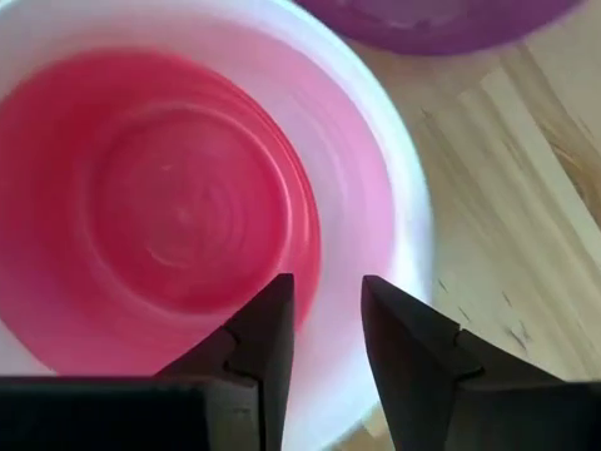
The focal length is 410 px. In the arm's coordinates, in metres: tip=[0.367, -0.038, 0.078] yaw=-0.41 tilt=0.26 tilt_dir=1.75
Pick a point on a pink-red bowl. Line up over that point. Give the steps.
Pink-red bowl: at (162, 214)
Where the gripper would land: (340, 262)
Gap right in the picture ≈ -0.079 m
Gap up in the picture ≈ 0.016 m
Picture right, in the arm's axes = (cos(yaw), sin(yaw)) = (cos(-0.41), sin(-0.41)) = (0.917, -0.399)
Picture up, in the arm's axes = (-sin(yaw), cos(yaw)) = (0.399, 0.917)
Move = gap right × picture right + gap up × picture up = -0.079 × (0.917, -0.399) + 0.016 × (0.399, 0.917) = (-0.066, 0.046) m
Goal = tip + move = (0.367, -0.038) + (-0.066, 0.046) = (0.301, 0.008) m
Distance to move = √((-0.066)² + 0.046²) = 0.080 m
Lined up to begin with (within 0.02 m)? 0.080 ≥ 0.02, so no
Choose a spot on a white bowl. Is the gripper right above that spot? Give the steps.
White bowl: at (385, 188)
Where the gripper would land: (340, 262)
Gap right in the picture ≈ 0.015 m
Gap up in the picture ≈ 0.028 m
Picture right, in the arm's axes = (cos(yaw), sin(yaw)) = (cos(-0.41), sin(-0.41)) = (0.917, -0.399)
Picture up, in the arm's axes = (-sin(yaw), cos(yaw)) = (0.399, 0.917)
Move = gap right × picture right + gap up × picture up = 0.015 × (0.917, -0.399) + 0.028 × (0.399, 0.917) = (0.025, 0.020) m
Goal = tip + move = (0.367, -0.038) + (0.025, 0.020) = (0.392, -0.018) m
Distance to move = √(0.025² + 0.020²) = 0.032 m
Lined up (within 0.02 m)? 0.032 ≥ 0.02, so no
